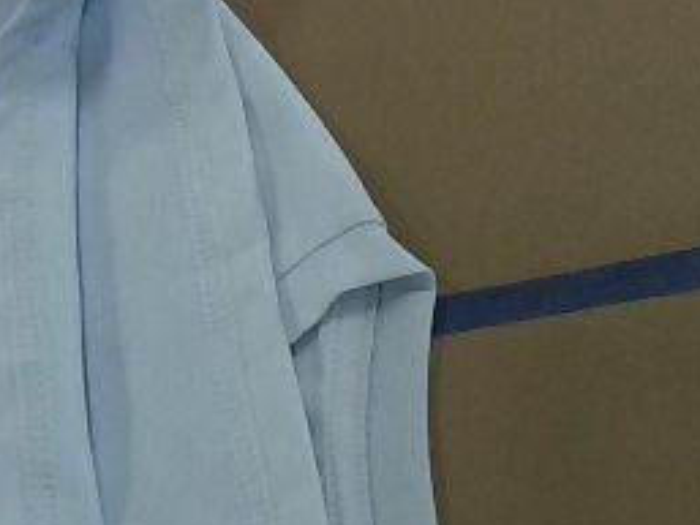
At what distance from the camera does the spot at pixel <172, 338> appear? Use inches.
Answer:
Around 12.5 inches.
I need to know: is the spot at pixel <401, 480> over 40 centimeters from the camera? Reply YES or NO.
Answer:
NO.
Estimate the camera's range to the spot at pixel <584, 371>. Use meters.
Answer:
Depth: 0.272 meters.
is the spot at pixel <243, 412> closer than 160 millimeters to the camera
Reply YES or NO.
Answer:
NO.
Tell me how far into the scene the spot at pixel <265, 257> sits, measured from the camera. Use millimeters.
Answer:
Close to 317 millimeters.
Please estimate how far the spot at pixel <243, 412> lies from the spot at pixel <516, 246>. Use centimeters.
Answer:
Around 7.5 centimeters, point to point.
